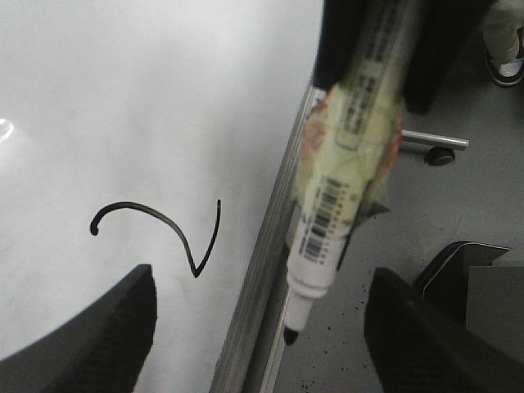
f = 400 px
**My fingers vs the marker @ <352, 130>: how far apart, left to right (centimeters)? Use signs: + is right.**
2.2

